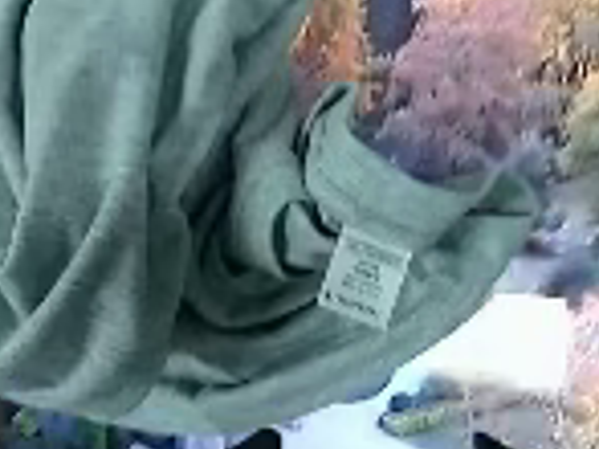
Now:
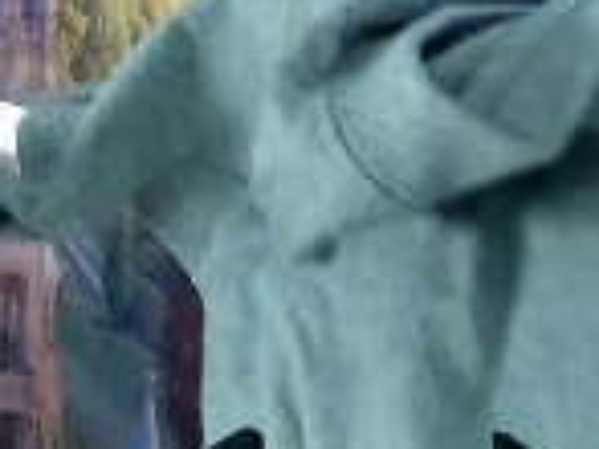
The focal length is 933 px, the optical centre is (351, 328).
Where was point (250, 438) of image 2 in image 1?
on the gripper
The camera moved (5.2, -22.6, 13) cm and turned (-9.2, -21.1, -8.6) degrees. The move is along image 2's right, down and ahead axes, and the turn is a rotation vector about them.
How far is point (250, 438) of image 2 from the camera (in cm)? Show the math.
In image 1: it moves with the camera, so can't triangulate
Depth: about 15.9 cm
